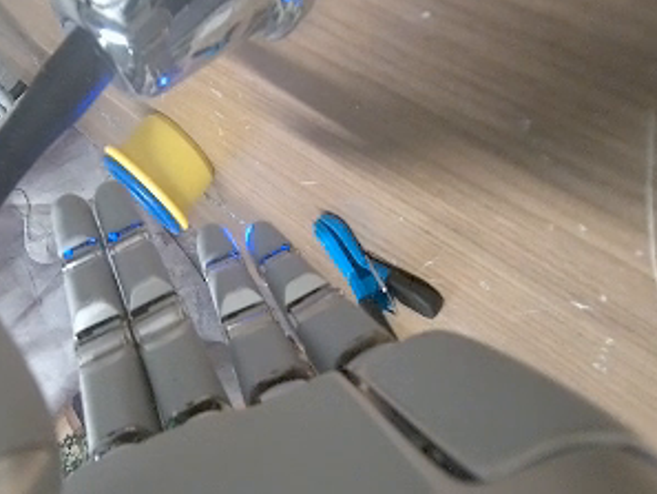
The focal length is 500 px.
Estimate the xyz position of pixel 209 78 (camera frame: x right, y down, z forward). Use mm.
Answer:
(-60, -76, 244)

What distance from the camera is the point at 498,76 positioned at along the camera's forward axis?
0.427 feet

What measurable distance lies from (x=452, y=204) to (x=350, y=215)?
0.08 metres

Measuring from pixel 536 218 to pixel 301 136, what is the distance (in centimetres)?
9.9

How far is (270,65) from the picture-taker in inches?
7.57

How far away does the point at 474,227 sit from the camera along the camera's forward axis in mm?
190

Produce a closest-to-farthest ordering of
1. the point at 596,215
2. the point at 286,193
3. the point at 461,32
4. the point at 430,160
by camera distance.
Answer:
the point at 461,32
the point at 596,215
the point at 430,160
the point at 286,193

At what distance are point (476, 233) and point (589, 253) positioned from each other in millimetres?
39

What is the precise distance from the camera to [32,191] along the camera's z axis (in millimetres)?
814

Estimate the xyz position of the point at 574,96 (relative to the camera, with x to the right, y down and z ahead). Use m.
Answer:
(0.047, -0.028, 0.122)

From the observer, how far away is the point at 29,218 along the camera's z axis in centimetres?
79.3

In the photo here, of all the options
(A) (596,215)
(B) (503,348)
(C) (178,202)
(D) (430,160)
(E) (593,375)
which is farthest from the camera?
(C) (178,202)

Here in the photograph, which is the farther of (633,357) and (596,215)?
(633,357)

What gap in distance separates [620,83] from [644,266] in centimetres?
5.5

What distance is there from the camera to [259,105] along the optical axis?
9.02 inches

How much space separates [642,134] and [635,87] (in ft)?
0.04

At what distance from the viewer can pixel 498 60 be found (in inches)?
4.98

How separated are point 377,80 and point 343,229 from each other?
0.12 metres

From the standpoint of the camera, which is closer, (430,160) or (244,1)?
(244,1)

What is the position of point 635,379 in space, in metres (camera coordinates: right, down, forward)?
(0.098, 0.042, 0.199)

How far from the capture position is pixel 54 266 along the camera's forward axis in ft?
2.49

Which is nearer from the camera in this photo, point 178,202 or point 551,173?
point 551,173

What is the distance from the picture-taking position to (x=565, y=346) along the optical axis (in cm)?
21.6
